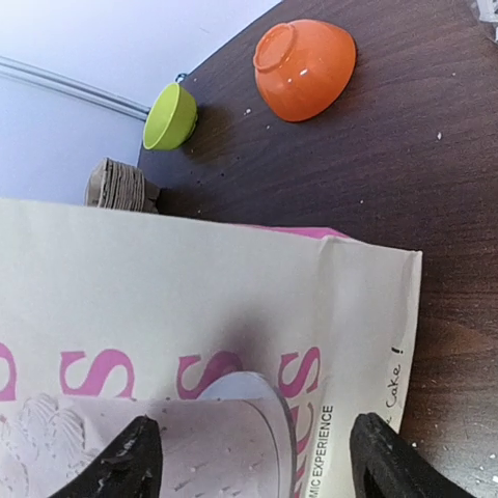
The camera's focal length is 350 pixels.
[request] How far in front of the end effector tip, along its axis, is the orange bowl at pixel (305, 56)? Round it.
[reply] ~27 cm
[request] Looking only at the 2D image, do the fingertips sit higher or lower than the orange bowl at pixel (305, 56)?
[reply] Lower
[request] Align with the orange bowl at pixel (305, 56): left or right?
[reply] Right
